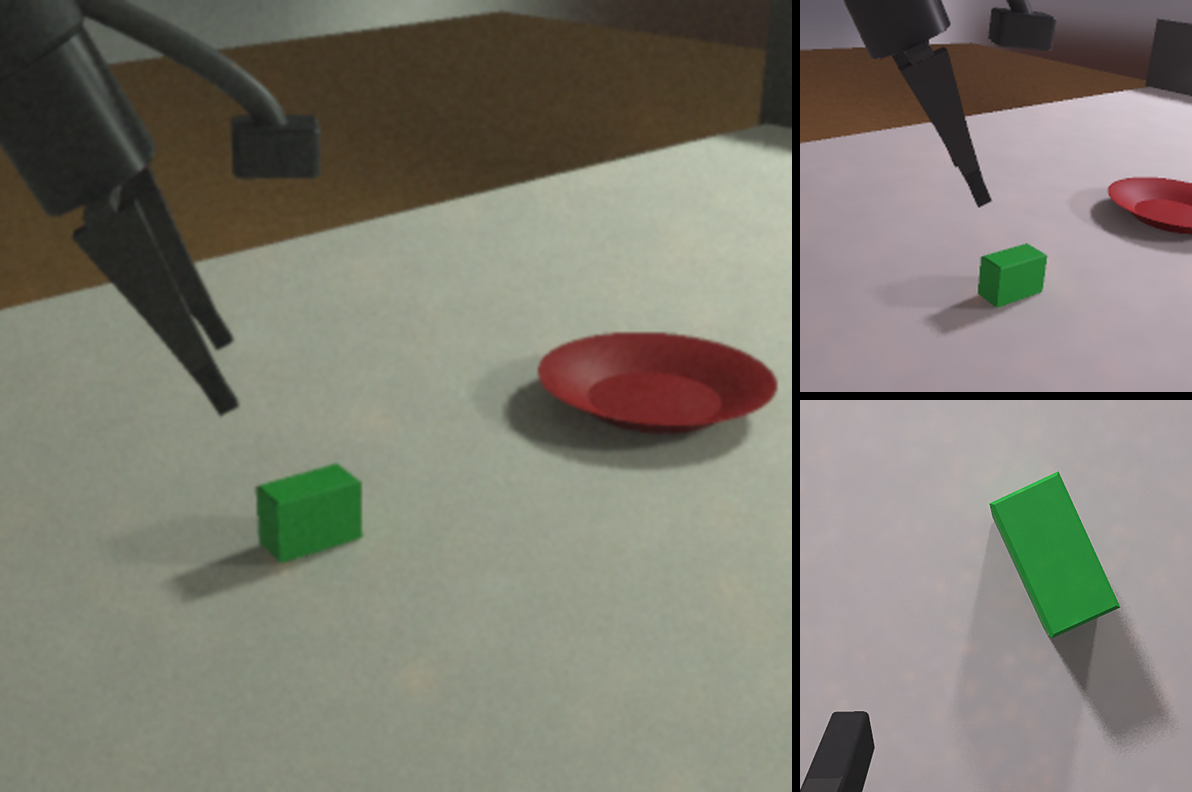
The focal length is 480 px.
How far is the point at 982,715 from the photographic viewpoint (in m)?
0.195

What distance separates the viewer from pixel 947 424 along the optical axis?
19.2cm

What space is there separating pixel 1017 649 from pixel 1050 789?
0.058 m

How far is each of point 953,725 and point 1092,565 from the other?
8.8 centimetres

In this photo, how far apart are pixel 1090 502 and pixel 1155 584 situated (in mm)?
42

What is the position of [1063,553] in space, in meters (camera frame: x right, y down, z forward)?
(0.022, -0.014, 0.157)

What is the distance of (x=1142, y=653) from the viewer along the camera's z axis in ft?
0.632

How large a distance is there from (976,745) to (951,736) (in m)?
0.011

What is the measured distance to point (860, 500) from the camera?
0.194m

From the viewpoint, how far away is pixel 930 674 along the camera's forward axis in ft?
0.639

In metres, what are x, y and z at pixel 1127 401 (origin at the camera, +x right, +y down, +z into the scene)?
(0.051, -0.076, 0.190)

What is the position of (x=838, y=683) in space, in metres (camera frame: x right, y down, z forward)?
(-0.064, 0.035, 0.196)

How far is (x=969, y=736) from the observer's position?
195 mm

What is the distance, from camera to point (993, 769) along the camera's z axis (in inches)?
7.69

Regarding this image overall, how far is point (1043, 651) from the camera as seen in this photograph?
19.4 cm

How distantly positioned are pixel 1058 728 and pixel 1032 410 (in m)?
0.127

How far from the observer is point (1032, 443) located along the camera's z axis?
19.1 centimetres
